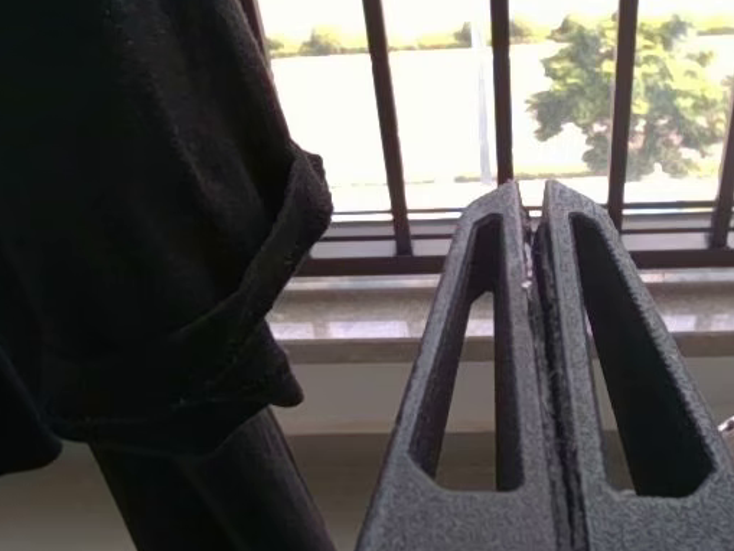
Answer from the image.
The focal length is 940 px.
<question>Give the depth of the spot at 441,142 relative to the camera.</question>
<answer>1.074 m</answer>
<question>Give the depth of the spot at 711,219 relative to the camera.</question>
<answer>1.080 m</answer>
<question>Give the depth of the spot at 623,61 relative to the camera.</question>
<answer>0.932 m</answer>
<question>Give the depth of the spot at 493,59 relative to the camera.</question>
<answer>0.945 m</answer>
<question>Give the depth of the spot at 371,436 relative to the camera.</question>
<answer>1.280 m</answer>
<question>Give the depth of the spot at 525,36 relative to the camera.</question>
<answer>0.960 m</answer>
